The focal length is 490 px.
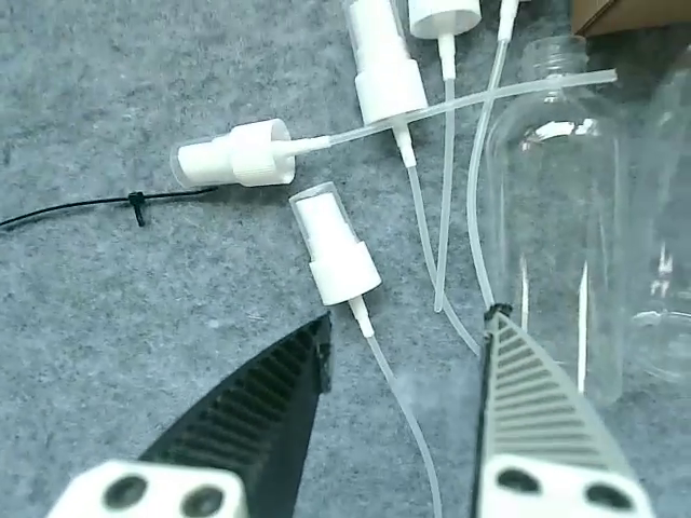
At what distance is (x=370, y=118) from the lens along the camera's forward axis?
0.549 ft

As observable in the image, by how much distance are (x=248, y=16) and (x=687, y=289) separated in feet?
0.62

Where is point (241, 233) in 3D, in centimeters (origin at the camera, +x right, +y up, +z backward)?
(-4.2, 1.1, -19.8)

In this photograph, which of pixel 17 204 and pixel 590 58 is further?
pixel 17 204

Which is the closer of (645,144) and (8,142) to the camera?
(645,144)

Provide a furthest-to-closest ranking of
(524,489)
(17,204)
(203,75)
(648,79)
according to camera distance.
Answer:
(17,204) > (203,75) > (648,79) > (524,489)

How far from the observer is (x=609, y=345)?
0.18 meters

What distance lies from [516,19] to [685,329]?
12.7cm

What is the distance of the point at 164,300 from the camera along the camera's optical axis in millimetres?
209

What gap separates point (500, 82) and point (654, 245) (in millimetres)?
80

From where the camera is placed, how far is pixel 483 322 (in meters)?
0.19

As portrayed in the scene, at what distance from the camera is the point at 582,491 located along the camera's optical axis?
71mm

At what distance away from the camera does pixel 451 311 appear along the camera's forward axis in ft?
0.62

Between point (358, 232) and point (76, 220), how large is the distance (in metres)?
0.12

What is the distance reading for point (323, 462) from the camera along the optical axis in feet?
0.69

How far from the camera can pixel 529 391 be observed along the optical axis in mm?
97

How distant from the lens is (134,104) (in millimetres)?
196

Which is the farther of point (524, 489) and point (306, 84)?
point (306, 84)

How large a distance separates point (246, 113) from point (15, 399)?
6.83 inches

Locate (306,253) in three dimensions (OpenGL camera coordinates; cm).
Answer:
(-1.6, 0.3, -19.5)

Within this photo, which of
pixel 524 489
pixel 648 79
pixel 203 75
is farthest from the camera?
pixel 203 75

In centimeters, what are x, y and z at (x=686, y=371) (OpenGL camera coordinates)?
(12.6, -4.1, -18.0)

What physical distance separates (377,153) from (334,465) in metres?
0.13
